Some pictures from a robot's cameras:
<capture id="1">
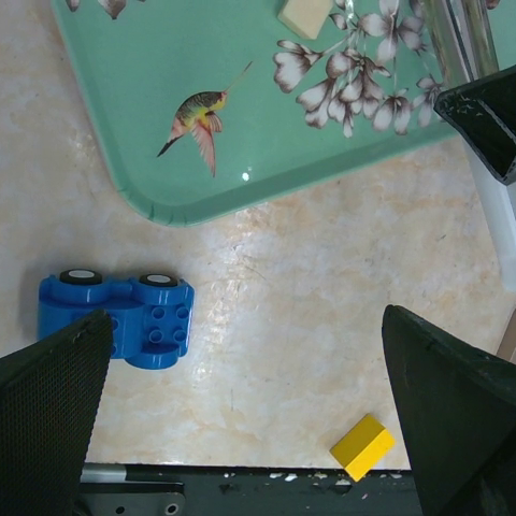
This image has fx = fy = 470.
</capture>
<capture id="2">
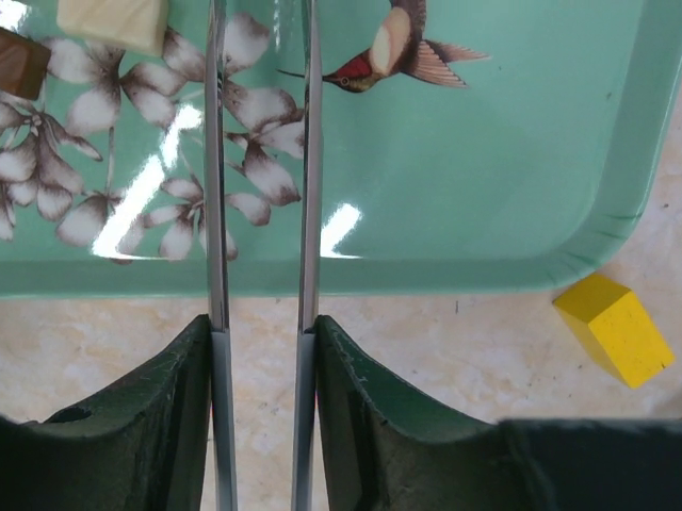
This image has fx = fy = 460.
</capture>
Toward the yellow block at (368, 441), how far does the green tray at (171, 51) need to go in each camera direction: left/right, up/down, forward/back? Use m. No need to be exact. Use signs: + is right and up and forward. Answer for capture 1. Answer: +0.15, -0.28, +0.13
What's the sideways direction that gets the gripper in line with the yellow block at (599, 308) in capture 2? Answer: right
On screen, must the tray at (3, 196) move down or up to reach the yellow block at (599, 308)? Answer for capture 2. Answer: down
